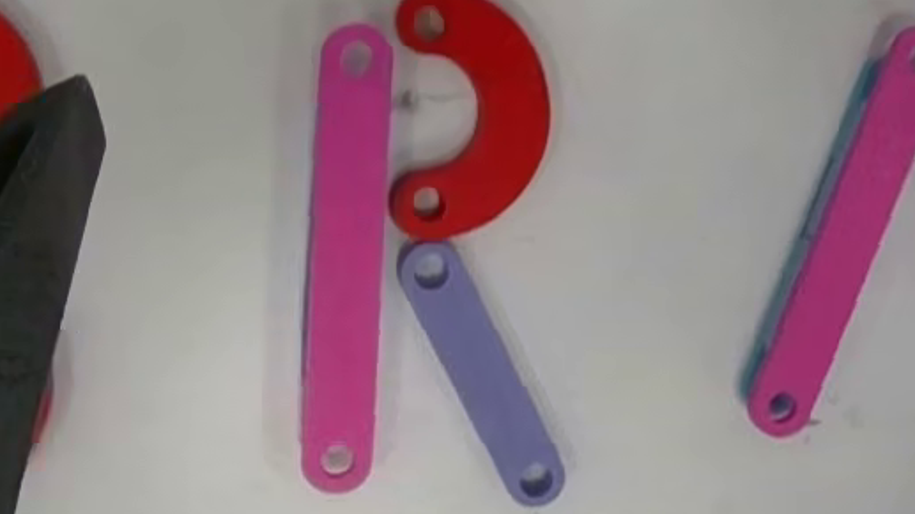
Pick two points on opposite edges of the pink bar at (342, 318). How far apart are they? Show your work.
Real size ≈ 13.1 cm
Edges: (334, 492), (358, 24)
Apparent size = √((358 - 334)² + (492 - 24)²) = 469 px
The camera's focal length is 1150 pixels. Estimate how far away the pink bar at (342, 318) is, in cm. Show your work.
Depth = focal length · real size / apparent size = 1150 · 13.1 / 469 = 32.1 cm
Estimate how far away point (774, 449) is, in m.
0.359
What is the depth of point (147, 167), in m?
0.314
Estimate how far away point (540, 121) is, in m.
0.328
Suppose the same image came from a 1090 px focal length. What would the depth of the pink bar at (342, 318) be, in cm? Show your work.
Depth = focal length · real size / apparent size = 1090 · 13.1 / 469 = 30.4 cm
